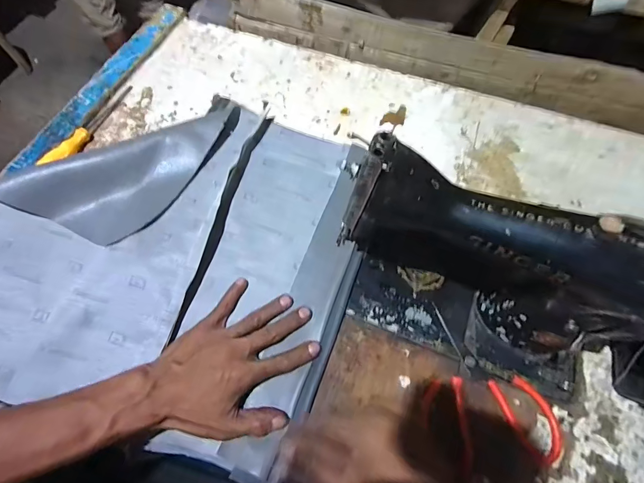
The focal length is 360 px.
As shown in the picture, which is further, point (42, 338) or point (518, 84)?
point (518, 84)

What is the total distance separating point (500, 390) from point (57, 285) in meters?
0.52

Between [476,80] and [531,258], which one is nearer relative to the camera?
[531,258]

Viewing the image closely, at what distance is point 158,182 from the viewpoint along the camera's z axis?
46.6cm

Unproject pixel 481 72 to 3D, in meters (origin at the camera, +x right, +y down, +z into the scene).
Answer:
(0.288, -0.314, 0.674)

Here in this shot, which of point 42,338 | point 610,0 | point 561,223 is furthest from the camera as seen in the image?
point 610,0

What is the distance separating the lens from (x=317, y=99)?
0.58 meters

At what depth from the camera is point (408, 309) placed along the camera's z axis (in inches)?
17.82

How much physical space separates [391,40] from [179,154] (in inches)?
17.96

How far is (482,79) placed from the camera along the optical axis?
0.68 m

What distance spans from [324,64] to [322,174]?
0.778ft

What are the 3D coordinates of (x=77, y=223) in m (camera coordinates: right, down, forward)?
(-0.317, -0.023, 0.430)

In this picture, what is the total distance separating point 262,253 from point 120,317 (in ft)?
0.59

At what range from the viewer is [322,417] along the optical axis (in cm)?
39.1

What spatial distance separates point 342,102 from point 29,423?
0.55m

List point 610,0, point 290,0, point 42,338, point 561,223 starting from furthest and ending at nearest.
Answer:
1. point 290,0
2. point 610,0
3. point 42,338
4. point 561,223

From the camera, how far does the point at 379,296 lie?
45.5cm

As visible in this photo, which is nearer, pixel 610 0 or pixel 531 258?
pixel 531 258

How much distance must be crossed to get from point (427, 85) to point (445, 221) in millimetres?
378

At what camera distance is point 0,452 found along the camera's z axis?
267mm

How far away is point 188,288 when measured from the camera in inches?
16.00

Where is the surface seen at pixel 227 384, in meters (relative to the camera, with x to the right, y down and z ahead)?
(-0.096, 0.142, 0.360)

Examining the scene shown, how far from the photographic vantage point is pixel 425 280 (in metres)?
0.47
